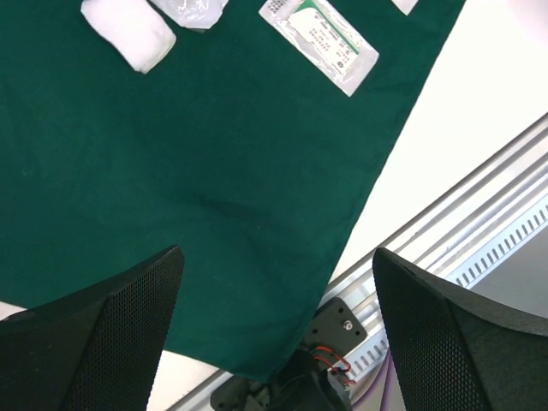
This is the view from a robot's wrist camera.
camera range to the gauze roll at (129, 32) (millimetres)	304
estimated depth of the pouch at (321, 38) (millimetres)	353
the spot at (223, 100) camera distance (millimetres)	344
nearer the camera, the spot at (409, 230) or the cloth at (206, 154)	cloth at (206, 154)
distance camera to the spot at (181, 304) (millimetres)	370
point-to-point distance the pouch at (321, 38)–the spot at (317, 45) (millimetres)	8
